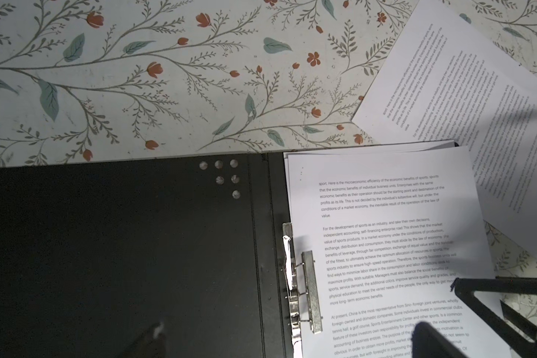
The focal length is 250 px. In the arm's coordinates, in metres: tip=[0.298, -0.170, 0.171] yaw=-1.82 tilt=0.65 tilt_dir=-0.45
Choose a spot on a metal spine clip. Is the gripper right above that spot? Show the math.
Metal spine clip: pixel (306, 255)
Where the gripper would land: (262, 278)
Gap right in the image ~ 0.041 m
Gap up in the image ~ 0.021 m
Image right, in the arm's axes = (cos(yaw), sin(yaw)) = (cos(-1.82), sin(-1.82)) = (-0.247, -0.969)
Image up, in the arm's axes = (-sin(yaw), cos(yaw)) = (0.969, -0.247)
Move = gap right * image right + gap up * image up = 0.041 * (-0.247, -0.969) + 0.021 * (0.969, -0.247) = (0.010, -0.045) m
New position = tip + move = (0.298, -0.170) + (0.010, -0.045) = (0.308, -0.215) m
Distance to move = sqrt(0.010**2 + (-0.045)**2) = 0.046 m
Lined up (within 0.02 m)? 0.046 >= 0.02, so no
